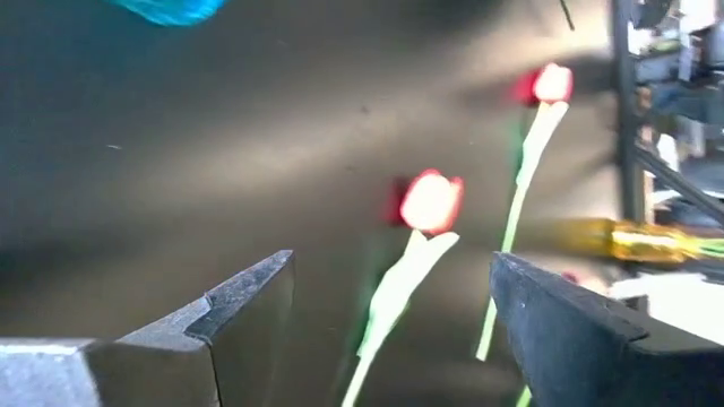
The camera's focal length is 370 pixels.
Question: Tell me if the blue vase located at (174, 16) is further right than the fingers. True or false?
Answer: False

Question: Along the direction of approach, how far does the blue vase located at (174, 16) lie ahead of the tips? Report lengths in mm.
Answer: 96 mm

